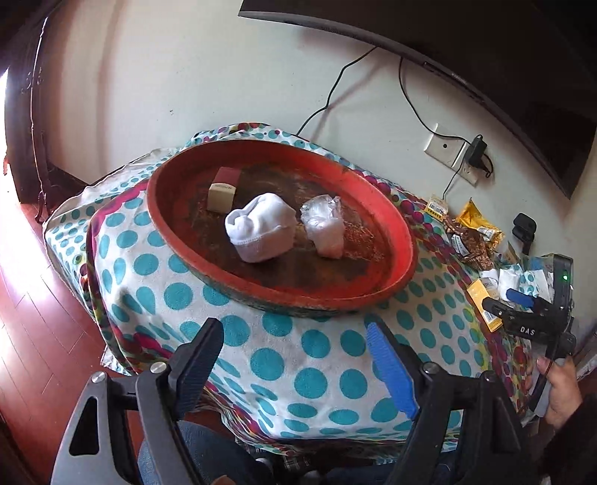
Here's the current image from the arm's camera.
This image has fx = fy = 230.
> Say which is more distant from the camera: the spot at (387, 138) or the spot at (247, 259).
spot at (387, 138)
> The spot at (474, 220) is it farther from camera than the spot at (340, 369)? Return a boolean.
true
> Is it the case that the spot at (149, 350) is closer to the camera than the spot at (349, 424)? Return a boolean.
false
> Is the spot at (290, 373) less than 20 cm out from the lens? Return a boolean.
true
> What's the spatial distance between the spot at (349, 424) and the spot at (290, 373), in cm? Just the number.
7.3
